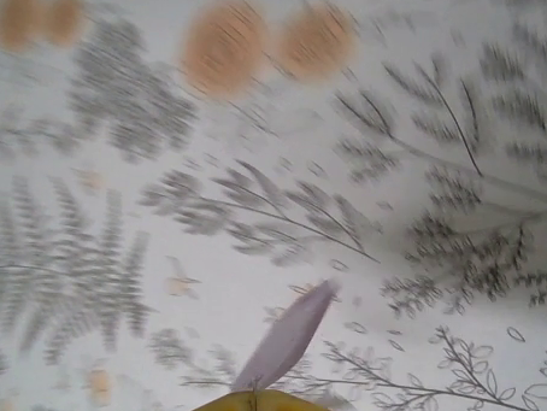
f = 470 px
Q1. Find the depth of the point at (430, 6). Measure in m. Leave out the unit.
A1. 0.168

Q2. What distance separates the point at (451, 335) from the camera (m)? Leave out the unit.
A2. 0.156

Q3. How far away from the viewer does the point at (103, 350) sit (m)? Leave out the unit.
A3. 0.223

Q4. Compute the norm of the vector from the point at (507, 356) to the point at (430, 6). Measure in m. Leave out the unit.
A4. 0.119

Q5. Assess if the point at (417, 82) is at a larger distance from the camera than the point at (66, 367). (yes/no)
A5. no

